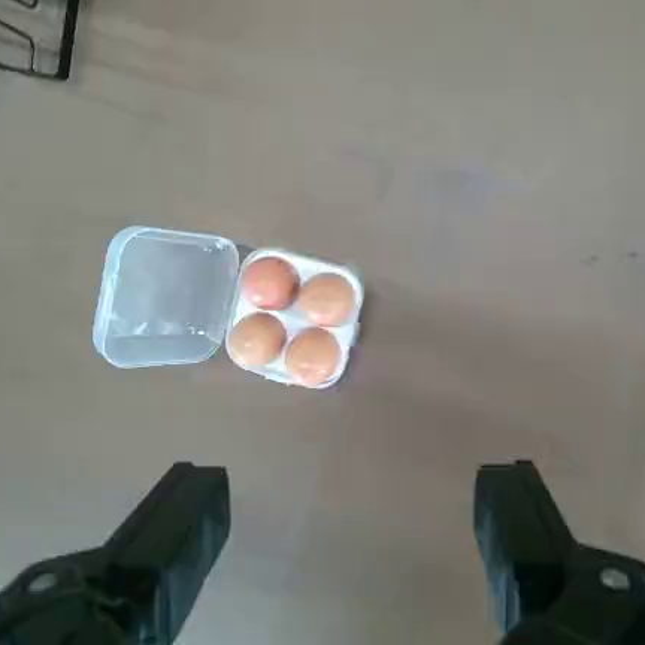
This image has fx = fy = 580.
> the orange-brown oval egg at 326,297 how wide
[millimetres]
Approximately 44 mm
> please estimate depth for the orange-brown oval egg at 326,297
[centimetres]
Approximately 45.3 cm
